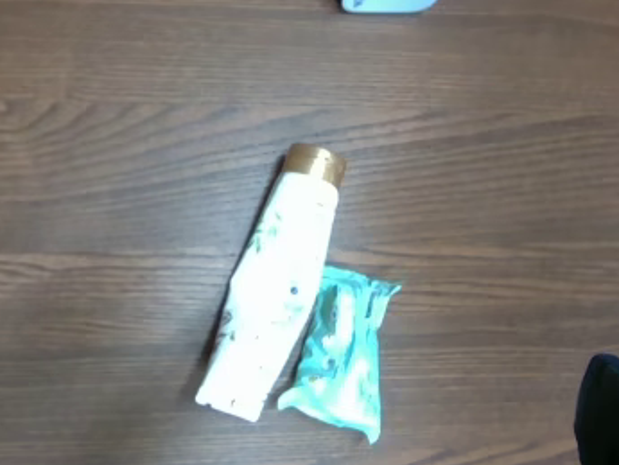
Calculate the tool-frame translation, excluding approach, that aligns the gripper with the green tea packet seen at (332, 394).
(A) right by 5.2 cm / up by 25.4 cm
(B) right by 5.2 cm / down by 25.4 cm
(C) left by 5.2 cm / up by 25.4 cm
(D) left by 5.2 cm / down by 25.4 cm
B
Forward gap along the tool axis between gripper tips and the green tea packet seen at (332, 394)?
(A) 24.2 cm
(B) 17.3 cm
A
